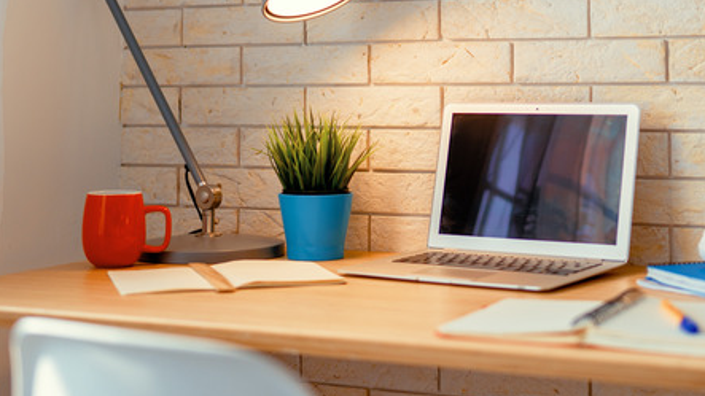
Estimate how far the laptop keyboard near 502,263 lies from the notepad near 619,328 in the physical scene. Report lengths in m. about 0.45 m
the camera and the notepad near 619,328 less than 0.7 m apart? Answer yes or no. no
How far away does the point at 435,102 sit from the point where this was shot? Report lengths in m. about 2.44 m
